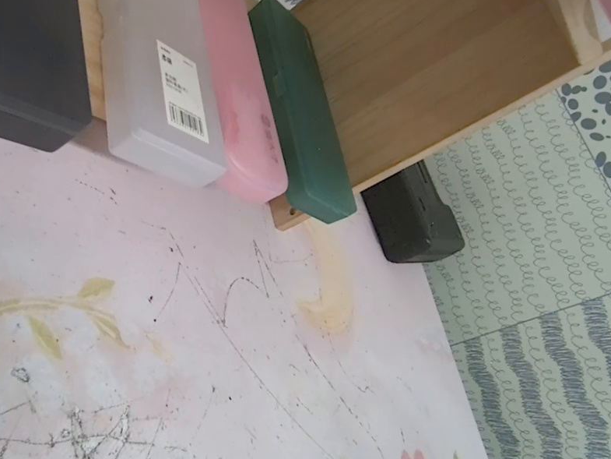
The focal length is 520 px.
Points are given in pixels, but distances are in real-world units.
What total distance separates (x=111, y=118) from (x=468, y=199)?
2.505 ft

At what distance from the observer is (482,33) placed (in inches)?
17.25

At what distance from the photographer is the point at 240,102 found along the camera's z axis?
0.36 m

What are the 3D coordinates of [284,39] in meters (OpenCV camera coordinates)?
(-0.022, -0.159, 0.467)

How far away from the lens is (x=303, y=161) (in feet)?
1.34

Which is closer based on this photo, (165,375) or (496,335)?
(165,375)

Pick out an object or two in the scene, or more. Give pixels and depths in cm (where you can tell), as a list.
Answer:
- pink case [228,89]: 35.4 cm
- labelled clear case [152,33]
- dark green case [299,107]: 43.7 cm

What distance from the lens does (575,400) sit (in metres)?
0.80

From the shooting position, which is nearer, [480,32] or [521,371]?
[480,32]

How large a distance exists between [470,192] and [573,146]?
0.509ft

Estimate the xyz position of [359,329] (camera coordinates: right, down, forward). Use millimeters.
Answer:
(53, 100, 585)

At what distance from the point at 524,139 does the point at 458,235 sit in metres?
0.20

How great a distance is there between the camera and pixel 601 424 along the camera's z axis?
0.77m

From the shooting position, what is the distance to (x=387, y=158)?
46.7 cm

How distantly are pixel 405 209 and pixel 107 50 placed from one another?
0.51 metres

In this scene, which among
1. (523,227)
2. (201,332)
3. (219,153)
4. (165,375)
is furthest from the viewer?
(523,227)

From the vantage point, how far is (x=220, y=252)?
42.4cm

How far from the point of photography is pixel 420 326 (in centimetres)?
74.2
